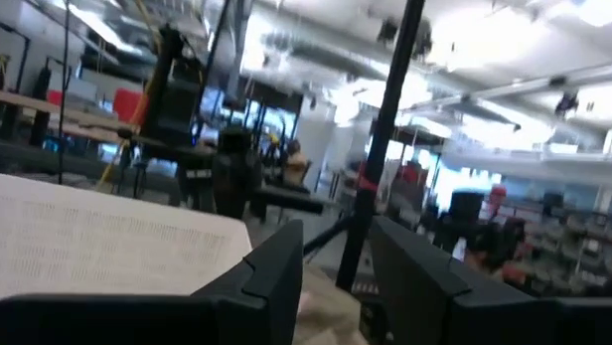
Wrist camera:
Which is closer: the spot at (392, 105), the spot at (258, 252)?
the spot at (258, 252)
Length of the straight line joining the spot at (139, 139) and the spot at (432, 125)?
4549 millimetres
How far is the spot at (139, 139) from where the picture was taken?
1075 millimetres
